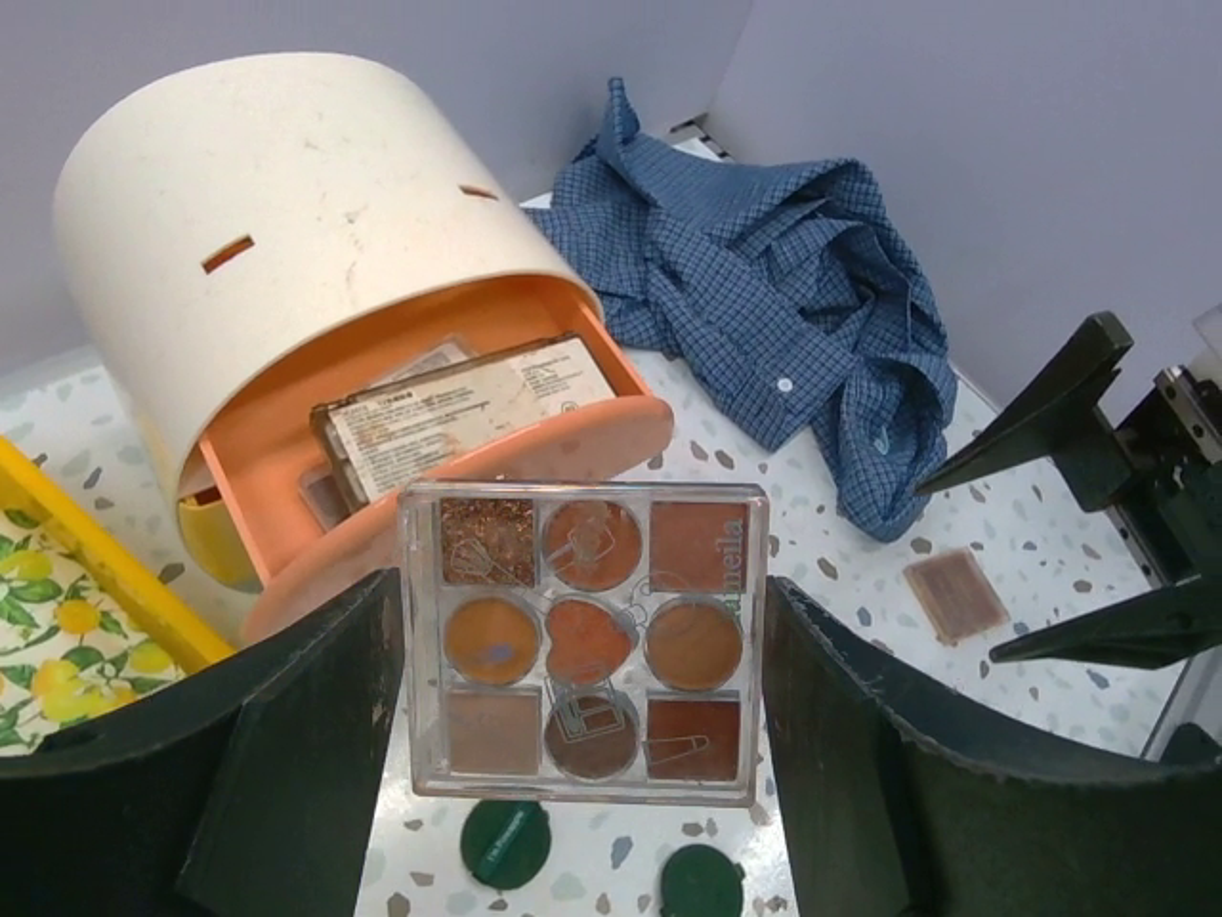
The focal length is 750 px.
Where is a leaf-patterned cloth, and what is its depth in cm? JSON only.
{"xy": [79, 660], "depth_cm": 39.6}
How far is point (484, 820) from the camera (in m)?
0.43
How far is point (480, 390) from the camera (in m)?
0.33
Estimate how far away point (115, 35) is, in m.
0.39
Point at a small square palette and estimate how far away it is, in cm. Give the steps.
Location: (587, 621)
Edge pixels: (576, 799), (585, 486)
Size in pixels = √((585 − 576)² + (799 − 486)²) = 313 px
Actual size ≈ 6.4 cm
Distance from the camera = focal length × actual size ÷ size in pixels = 750 × 6.4 ÷ 313 = 15.3 cm
